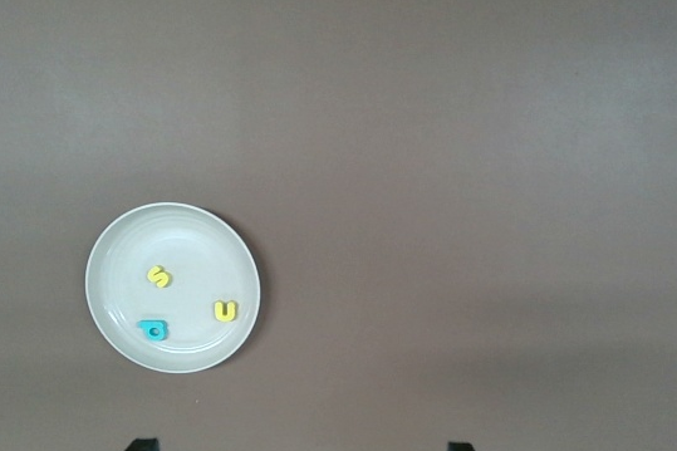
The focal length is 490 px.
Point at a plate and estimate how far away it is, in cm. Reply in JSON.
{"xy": [173, 289], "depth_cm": 57.0}
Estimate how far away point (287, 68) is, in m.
0.532
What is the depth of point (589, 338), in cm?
59.0
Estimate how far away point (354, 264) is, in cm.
57.2
